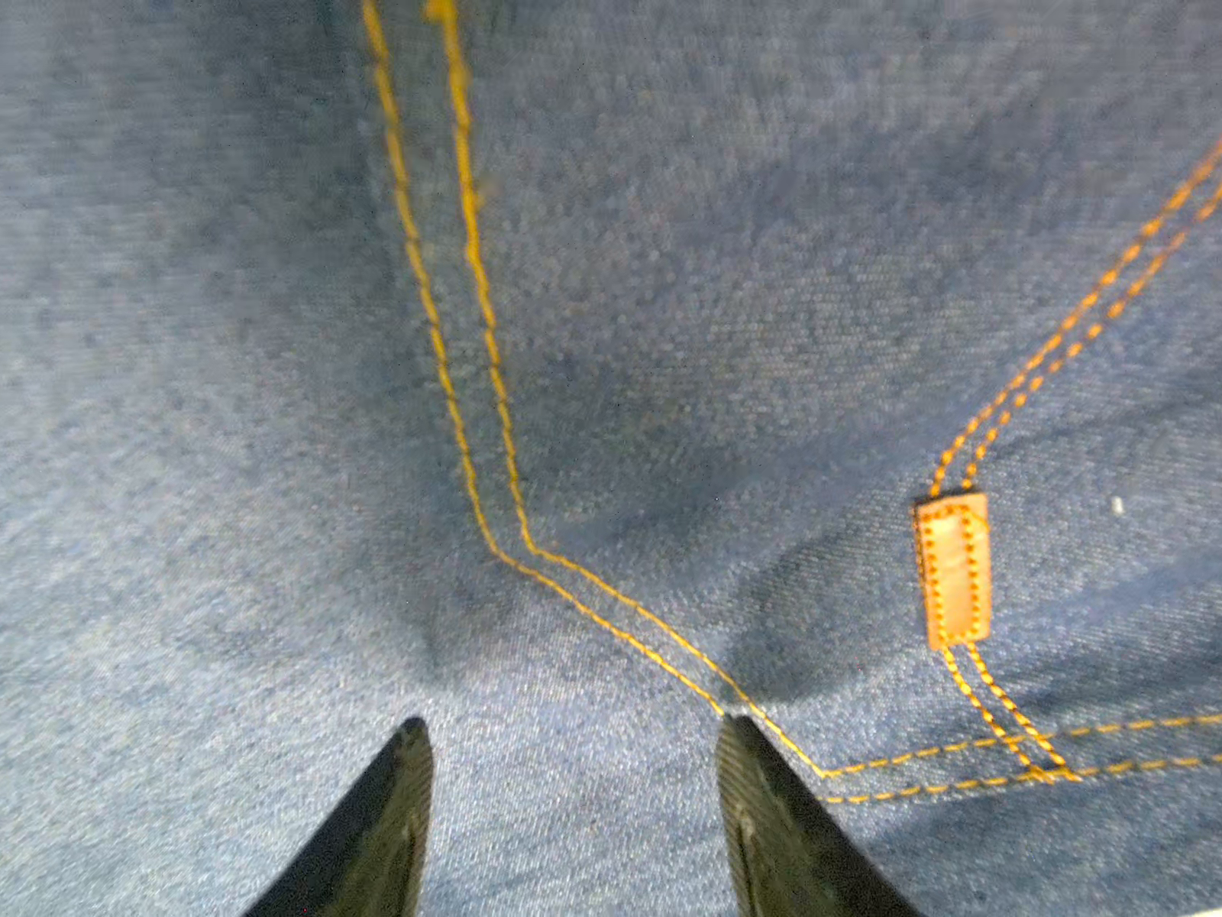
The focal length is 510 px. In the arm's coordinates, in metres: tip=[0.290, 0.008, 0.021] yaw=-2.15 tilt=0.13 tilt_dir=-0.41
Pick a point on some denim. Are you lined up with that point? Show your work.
Denim: at (163, 571)
Where the gripper would land: (566, 682)
Gap right in the image ≈ -0.079 m
Gap up in the image ≈ 0.026 m
Image right, in the arm's axes = (cos(yaw), sin(yaw)) = (cos(-2.15), sin(-2.15)) = (-0.547, -0.837)
Image up, in the arm's axes = (-sin(yaw), cos(yaw)) = (0.837, -0.547)
Move = gap right × image right + gap up × image up = -0.079 × (-0.547, -0.837) + 0.026 × (0.837, -0.547) = (0.065, 0.052) m
Goal = tip + move = (0.290, 0.008) + (0.065, 0.052) = (0.355, 0.060) m
Length of the move = √(0.065² + 0.052²) = 0.083 m
Lined up (within 0.02 m)? 0.083 ≥ 0.02, so no
